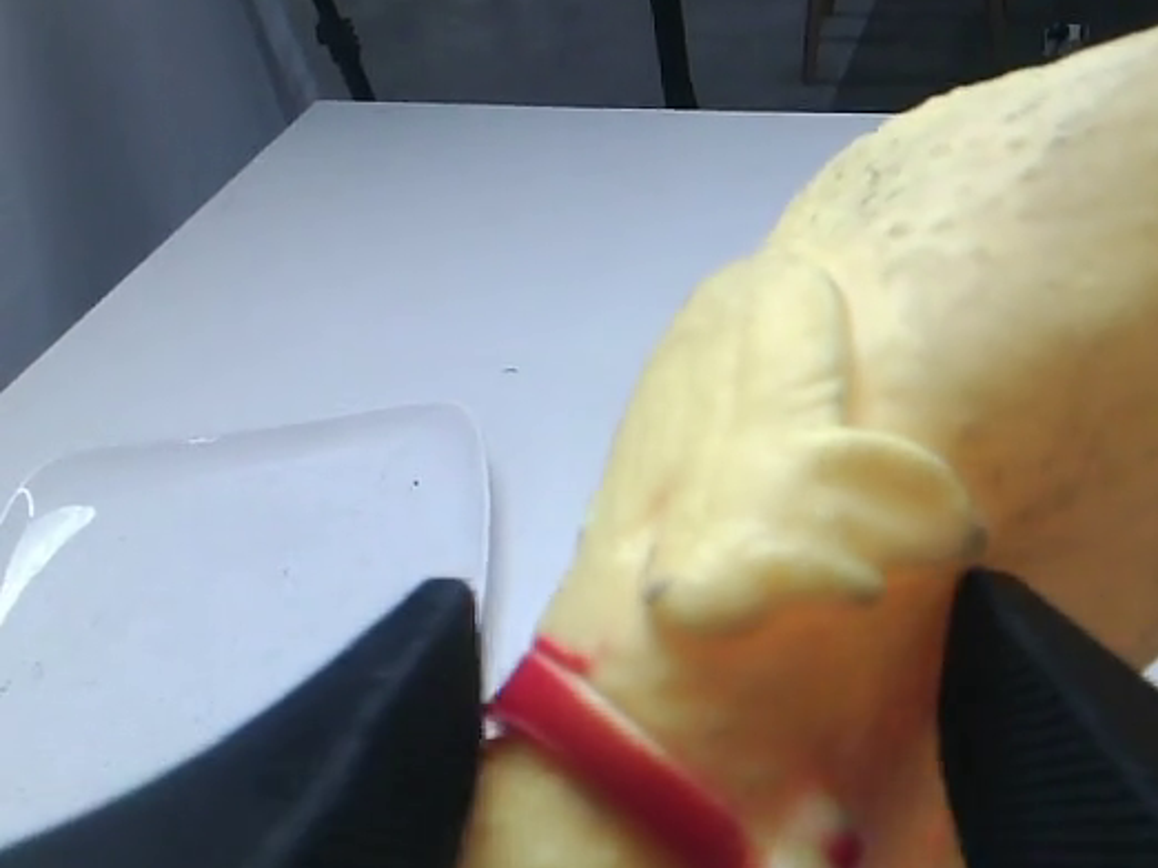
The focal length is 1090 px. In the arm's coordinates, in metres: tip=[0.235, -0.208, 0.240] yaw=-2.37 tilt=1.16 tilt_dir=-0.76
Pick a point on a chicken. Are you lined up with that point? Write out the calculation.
Chicken: at (1068, 365)
Going straight down, the gripper lands at: (720, 698)
Error right in the picture ≈ 0.039 m
Error up in the picture ≈ 0.024 m
Picture right, in the arm's axes = (cos(yaw), sin(yaw)) = (cos(-2.37), sin(-2.37)) = (-0.717, -0.697)
Picture up, in the arm's axes = (-sin(yaw), cos(yaw)) = (0.697, -0.717)
Move = error right × picture right + error up × picture up = 0.039 × (-0.717, -0.697) + 0.024 × (0.697, -0.717) = (-0.011, -0.044) m
Goal = tip + move = (0.235, -0.208) + (-0.011, -0.044) = (0.224, -0.252) m
Distance to move = √((-0.011)² + (-0.044)²) = 0.045 m
Lined up (within 0.02 m)? 0.045 ≥ 0.02, so no
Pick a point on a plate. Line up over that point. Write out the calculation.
Plate: at (222, 589)
Going straight down, the gripper lands at: (720, 698)
Error right in the picture ≈ -0.234 m
Error up in the picture ≈ 0.224 m
Picture right, in the arm's axes = (cos(yaw), sin(yaw)) = (cos(-2.37), sin(-2.37)) = (-0.717, -0.697)
Picture up, in the arm's axes = (-sin(yaw), cos(yaw)) = (0.697, -0.717)
Move = error right × picture right + error up × picture up = -0.234 × (-0.717, -0.697) + 0.224 × (0.697, -0.717) = (0.324, 0.002) m
Goal = tip + move = (0.235, -0.208) + (0.324, 0.002) = (0.559, -0.206) m
Distance to move = √(0.324² + 0.002²) = 0.324 m
Lined up to begin with (within 0.02 m)? 0.324 ≥ 0.02, so no
